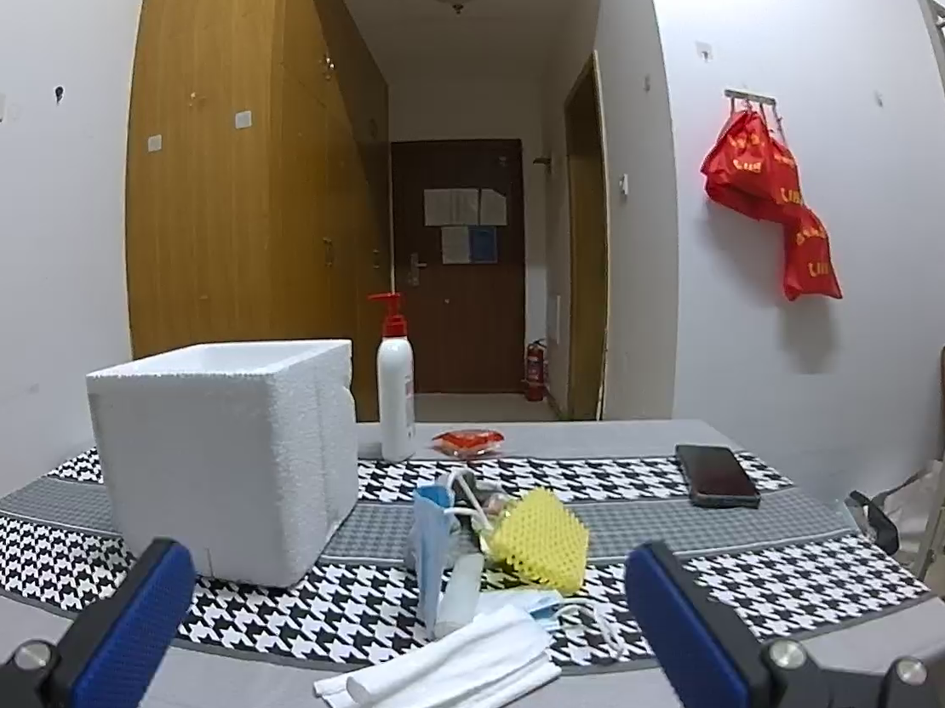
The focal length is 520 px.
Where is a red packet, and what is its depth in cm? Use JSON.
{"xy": [469, 442], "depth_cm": 63.1}
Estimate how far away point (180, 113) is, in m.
1.545
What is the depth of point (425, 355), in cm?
425.6
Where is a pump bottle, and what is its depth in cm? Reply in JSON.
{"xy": [397, 394], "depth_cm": 61.3}
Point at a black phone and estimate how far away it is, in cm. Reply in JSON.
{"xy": [716, 476], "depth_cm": 49.6}
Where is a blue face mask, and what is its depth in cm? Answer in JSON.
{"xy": [431, 539], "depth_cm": 31.3}
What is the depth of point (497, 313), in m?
4.113
